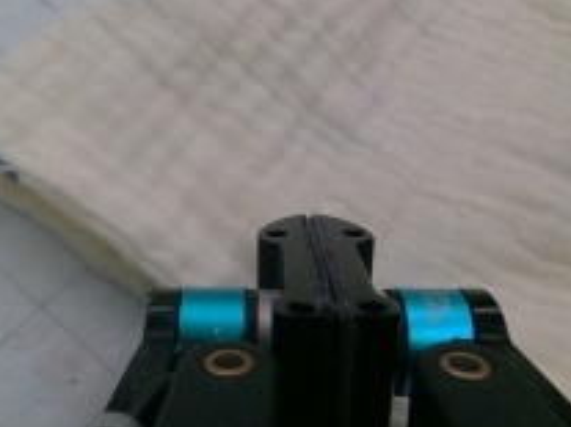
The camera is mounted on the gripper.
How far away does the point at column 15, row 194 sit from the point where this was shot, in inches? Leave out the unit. 4.7
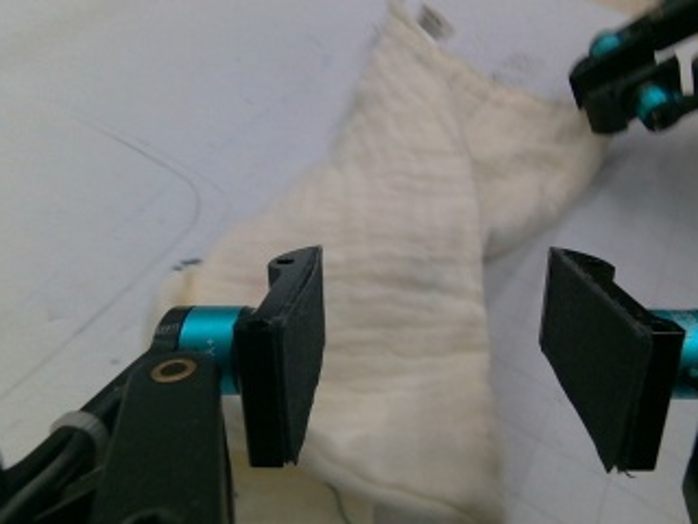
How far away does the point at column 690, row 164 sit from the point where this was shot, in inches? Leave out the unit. 9.6
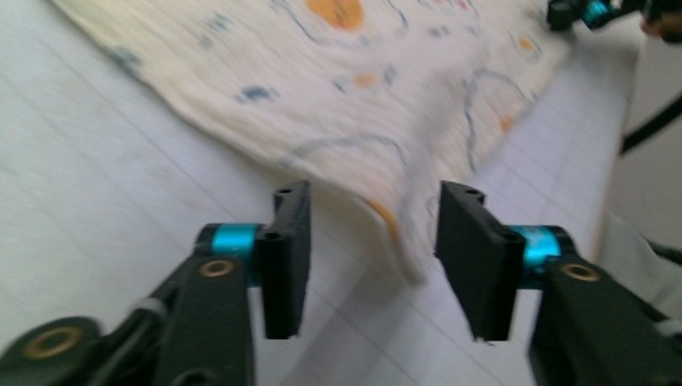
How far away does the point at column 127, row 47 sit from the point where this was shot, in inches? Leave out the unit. 6.0
